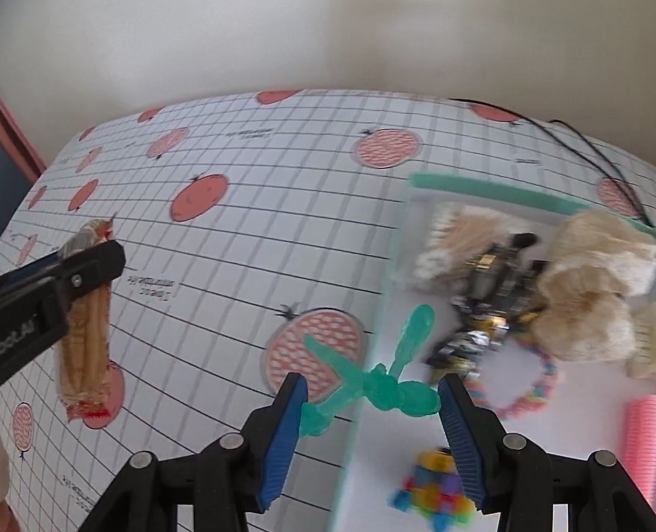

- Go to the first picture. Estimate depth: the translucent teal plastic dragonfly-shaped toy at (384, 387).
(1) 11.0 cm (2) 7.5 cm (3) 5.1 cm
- 1
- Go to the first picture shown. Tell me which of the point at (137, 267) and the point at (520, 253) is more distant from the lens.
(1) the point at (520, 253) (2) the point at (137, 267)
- 2
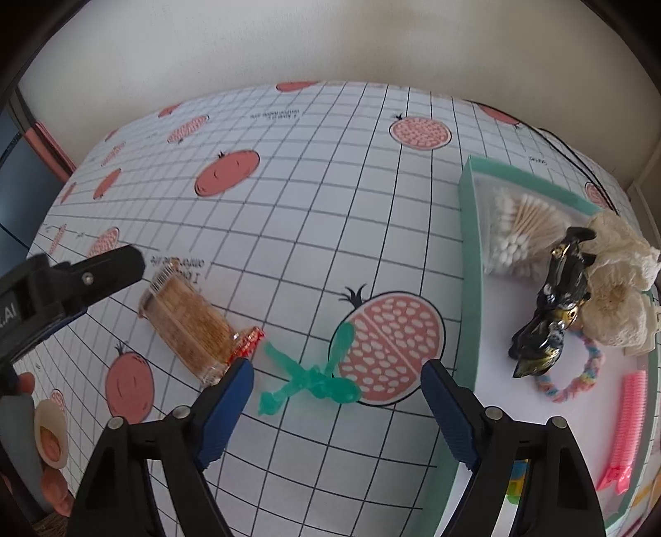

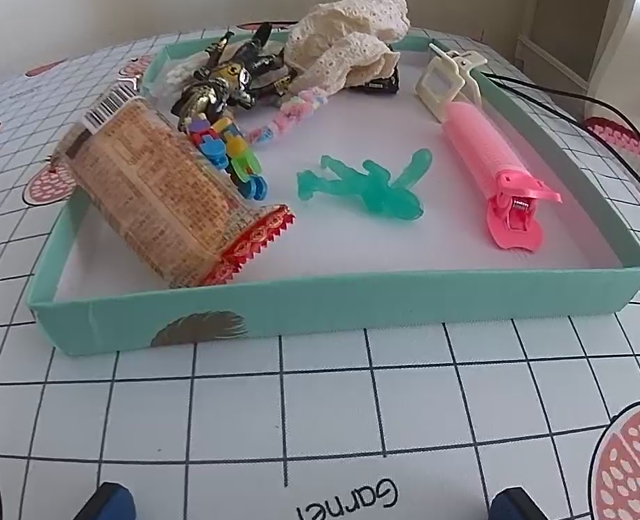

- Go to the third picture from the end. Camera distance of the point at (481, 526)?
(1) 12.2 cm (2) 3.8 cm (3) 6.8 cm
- 1
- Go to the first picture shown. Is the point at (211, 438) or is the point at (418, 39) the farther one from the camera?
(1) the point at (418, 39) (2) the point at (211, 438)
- 1
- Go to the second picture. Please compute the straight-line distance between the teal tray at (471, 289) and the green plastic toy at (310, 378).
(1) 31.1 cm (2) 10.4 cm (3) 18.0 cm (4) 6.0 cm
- 2
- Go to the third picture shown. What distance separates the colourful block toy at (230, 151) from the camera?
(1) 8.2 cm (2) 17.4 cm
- 2
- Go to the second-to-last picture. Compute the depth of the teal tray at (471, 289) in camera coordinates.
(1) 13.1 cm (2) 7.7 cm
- 1
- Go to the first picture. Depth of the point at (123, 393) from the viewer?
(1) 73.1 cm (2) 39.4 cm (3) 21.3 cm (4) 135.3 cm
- 3
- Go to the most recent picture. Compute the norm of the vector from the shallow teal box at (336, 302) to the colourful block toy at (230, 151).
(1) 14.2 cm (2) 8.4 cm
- 2
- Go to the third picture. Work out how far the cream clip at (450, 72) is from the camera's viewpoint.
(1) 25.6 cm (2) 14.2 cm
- 1
